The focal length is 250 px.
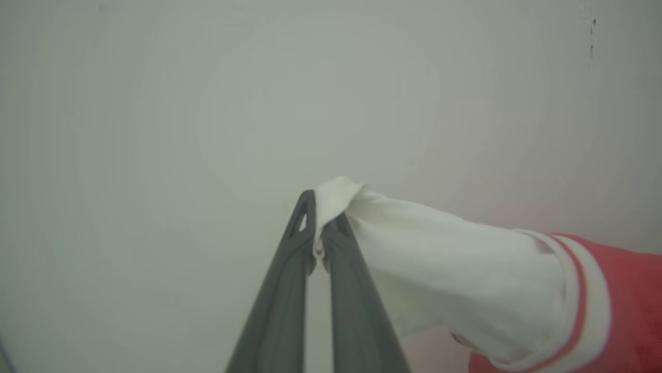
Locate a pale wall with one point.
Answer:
(155,103)

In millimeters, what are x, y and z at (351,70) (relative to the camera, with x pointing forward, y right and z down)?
(360, 32, -154)

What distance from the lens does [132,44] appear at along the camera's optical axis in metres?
0.330

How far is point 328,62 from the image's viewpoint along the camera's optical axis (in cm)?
35.5

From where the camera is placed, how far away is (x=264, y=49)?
0.346 m

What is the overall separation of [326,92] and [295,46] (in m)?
0.075

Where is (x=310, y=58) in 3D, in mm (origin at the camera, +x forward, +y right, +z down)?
(351, -26, -166)

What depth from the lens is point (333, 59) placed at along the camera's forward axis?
35.5cm

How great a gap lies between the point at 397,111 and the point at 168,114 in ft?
1.077

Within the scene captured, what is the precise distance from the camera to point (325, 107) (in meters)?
0.363

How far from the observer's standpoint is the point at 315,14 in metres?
0.348

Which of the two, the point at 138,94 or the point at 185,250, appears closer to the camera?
the point at 138,94

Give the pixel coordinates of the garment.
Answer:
(454, 269)

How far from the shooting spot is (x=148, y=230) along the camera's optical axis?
0.380 metres

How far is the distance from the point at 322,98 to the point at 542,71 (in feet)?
1.104

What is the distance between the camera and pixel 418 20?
36.4 centimetres

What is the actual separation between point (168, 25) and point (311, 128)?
0.234m
